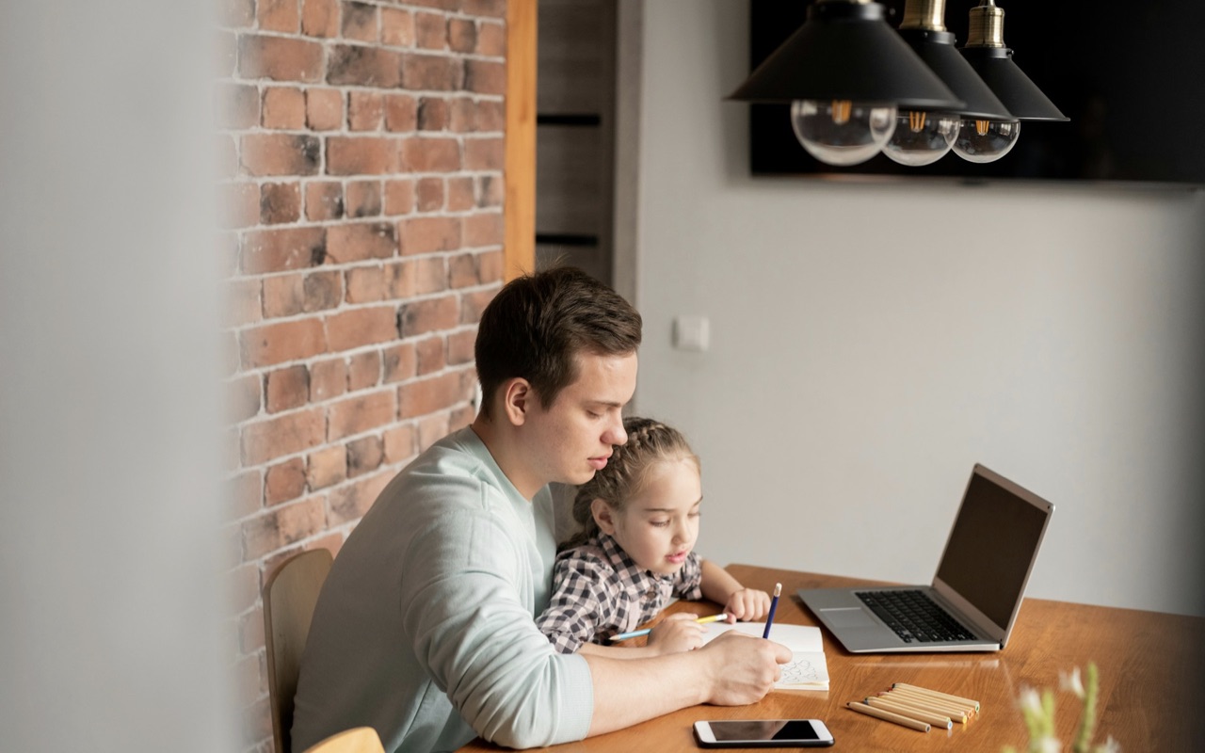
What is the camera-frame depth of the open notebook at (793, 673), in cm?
164.1
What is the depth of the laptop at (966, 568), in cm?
179.2
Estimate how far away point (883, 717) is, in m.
1.419
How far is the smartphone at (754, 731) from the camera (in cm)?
135.0
